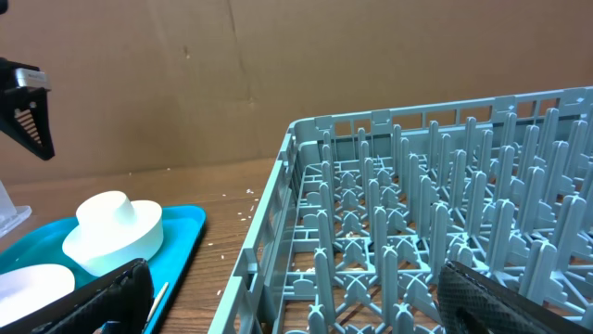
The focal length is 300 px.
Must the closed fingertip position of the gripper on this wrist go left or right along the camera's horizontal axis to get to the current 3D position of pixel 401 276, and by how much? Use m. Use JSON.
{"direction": "right", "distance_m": 0.099}

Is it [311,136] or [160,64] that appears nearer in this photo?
[311,136]

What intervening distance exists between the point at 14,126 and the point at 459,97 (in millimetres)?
660

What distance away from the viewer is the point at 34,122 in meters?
0.331

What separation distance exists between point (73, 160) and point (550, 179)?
89.3 cm

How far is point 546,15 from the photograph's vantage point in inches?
19.61

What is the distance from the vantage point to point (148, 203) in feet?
1.371

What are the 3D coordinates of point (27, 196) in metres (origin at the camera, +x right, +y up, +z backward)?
(-0.595, -0.068, -0.664)

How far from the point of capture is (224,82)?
584 mm

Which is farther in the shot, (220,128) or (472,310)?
(220,128)

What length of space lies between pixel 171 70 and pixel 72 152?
0.334 m

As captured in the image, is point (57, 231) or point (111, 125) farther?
point (111, 125)

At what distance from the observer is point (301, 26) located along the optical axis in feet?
1.740

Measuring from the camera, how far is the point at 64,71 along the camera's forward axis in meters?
0.600

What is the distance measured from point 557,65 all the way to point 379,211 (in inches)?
20.35

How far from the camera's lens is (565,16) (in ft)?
1.630

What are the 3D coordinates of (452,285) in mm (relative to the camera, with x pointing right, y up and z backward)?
(46, -35, -87)

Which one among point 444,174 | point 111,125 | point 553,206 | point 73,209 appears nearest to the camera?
point 553,206

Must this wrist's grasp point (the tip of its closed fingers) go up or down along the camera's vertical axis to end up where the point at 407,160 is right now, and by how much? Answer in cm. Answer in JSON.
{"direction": "up", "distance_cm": 4.3}

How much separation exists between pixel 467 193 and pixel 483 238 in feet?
0.306

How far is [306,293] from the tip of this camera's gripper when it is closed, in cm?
21.9

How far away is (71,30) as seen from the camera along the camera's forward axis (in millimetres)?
561

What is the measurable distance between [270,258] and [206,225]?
20.4 cm

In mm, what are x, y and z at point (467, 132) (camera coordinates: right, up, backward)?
(261, 50, -449)

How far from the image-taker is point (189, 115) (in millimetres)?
622

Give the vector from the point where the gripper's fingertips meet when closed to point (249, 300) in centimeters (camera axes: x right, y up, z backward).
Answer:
(-3.2, -6.3, -12.4)

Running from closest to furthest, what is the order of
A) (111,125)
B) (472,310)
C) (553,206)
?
(472,310), (553,206), (111,125)
